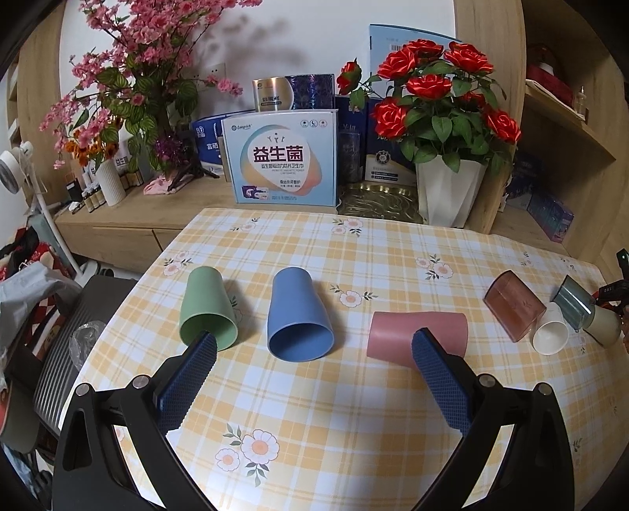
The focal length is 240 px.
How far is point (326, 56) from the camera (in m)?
0.543
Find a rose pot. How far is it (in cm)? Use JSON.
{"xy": [448, 193], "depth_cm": 42.7}
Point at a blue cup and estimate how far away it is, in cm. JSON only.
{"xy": [299, 318], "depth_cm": 22.8}
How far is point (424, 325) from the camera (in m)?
0.224
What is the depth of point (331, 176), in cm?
53.8
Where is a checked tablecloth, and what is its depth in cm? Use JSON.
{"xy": [334, 413], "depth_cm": 21.6}
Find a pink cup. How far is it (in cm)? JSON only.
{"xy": [393, 335], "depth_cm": 23.0}
